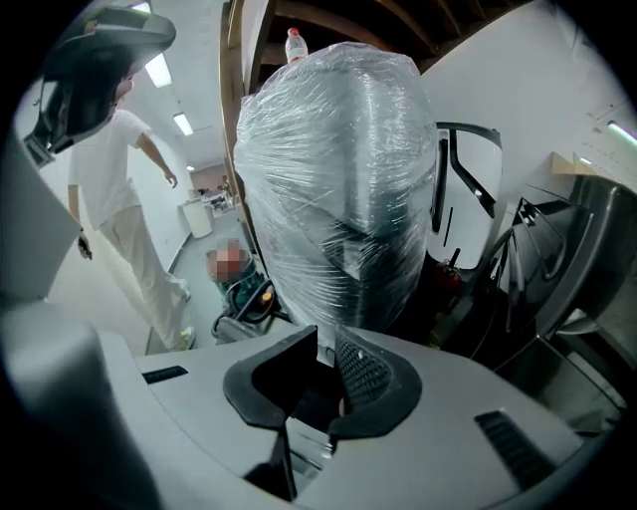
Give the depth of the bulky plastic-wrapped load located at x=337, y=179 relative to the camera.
9.7 in
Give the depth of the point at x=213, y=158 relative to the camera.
119.4 in
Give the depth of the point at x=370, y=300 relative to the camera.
14.1 in
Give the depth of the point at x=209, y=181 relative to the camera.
135.4 in
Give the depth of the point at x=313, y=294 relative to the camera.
16.0 in
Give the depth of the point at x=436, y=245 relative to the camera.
31.1 in
